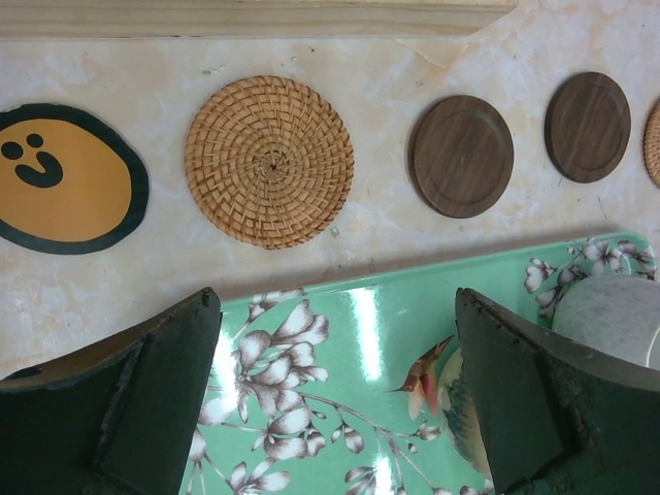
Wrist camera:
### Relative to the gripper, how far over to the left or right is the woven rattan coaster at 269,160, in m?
left 0.044 meters

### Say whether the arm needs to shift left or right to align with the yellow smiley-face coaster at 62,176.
left

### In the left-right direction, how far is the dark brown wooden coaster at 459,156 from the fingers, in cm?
right 8.9 centimeters

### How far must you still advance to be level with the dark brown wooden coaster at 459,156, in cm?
16.3 centimeters

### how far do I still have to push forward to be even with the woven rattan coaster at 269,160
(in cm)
12.5 centimeters

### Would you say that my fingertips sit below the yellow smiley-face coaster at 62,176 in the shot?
yes

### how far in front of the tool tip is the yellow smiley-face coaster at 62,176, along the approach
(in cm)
9.1 centimeters

